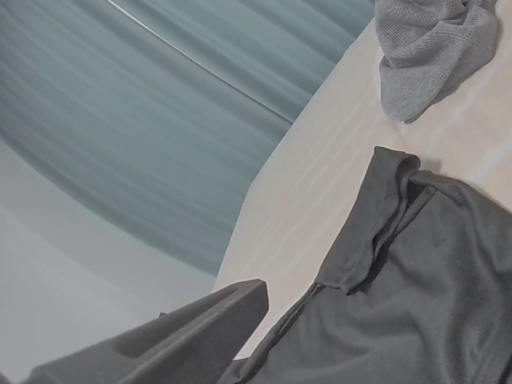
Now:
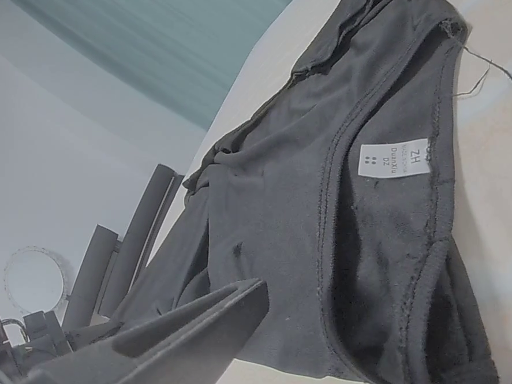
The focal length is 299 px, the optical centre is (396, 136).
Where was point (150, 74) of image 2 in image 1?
[144, 219]
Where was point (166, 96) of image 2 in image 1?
[162, 240]
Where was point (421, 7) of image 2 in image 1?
[496, 237]
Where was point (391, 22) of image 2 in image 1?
[452, 249]
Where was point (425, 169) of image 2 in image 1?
out of view
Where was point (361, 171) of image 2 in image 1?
out of view
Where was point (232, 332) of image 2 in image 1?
on the gripper
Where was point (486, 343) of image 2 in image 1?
out of view
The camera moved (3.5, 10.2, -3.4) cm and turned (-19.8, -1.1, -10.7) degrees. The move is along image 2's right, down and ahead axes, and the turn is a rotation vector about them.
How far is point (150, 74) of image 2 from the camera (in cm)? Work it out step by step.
In image 1: (144, 219)
Lens distortion: too large to triangulate
Depth by eye ≈ 188.7 cm
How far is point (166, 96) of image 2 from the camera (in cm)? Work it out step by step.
In image 1: (162, 240)
Lens distortion: too large to triangulate
Depth by eye ≈ 205.3 cm
